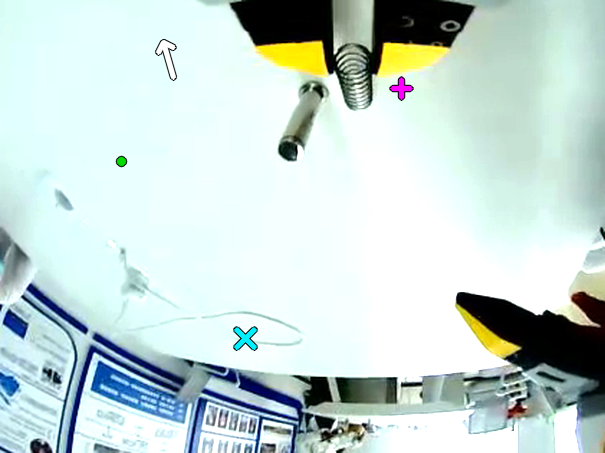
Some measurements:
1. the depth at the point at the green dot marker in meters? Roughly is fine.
0.24
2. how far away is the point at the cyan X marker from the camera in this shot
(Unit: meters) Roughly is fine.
0.55
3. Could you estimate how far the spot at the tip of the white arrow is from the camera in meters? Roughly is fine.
0.15
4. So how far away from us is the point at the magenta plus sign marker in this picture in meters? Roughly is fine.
0.15
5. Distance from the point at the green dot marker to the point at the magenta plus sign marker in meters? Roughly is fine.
0.24
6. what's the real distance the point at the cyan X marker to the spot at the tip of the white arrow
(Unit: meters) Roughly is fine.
0.52
